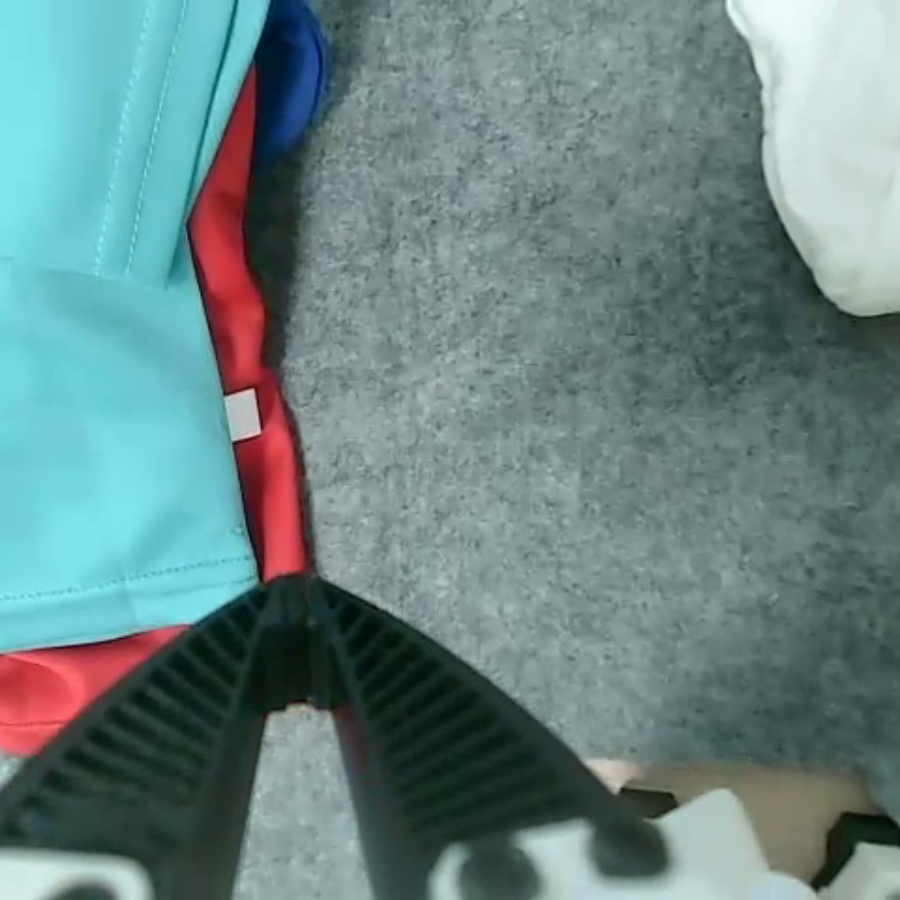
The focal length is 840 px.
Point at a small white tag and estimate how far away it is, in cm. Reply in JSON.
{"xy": [239, 404], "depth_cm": 23.5}
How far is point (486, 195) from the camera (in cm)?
23.2
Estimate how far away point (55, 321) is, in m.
0.204
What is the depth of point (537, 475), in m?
0.232
